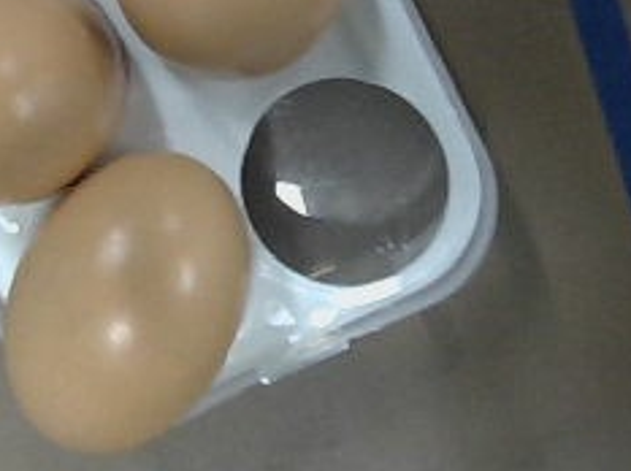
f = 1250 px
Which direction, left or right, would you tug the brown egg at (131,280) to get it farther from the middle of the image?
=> Left
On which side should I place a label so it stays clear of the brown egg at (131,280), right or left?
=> Right
